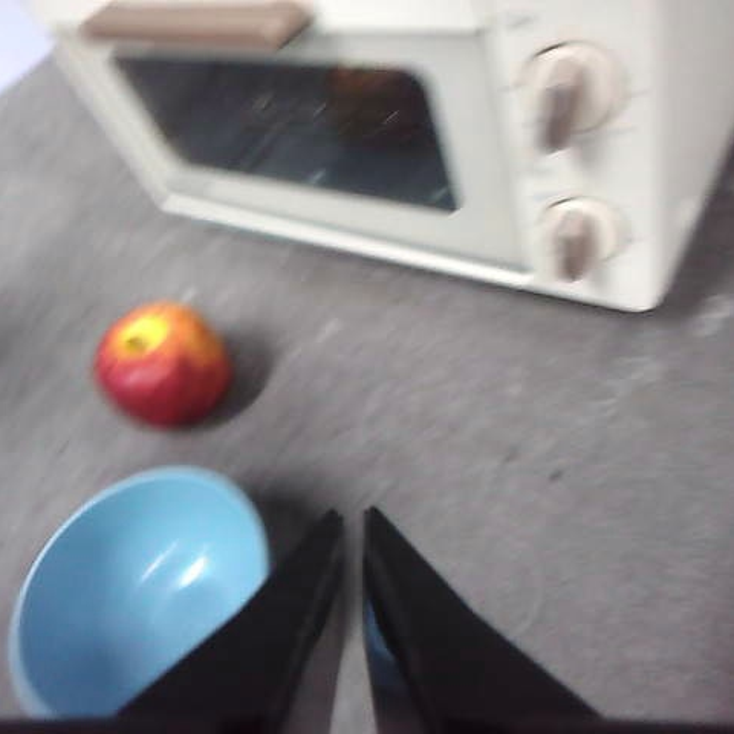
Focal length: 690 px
In the image, is the apple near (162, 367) down or up with respect to the beige handle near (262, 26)?
A: down B: up
A
Considering only horizontal position, should the bowl near (159, 558) be moved right or left to be centred in the frame?
A: right B: left
A
With respect to the bowl near (159, 558), what is the relative position of the beige handle near (262, 26) along the camera's left/right, up/down and forward/back axes?
A: 61mm left, 242mm down, 64mm back B: 61mm right, 242mm up, 64mm back C: 61mm right, 242mm down, 64mm back D: 61mm left, 242mm up, 64mm back
B
Suppose the fingers open to 170mm. Is the apple narrow enough to slip between them?
A: Yes B: No
A
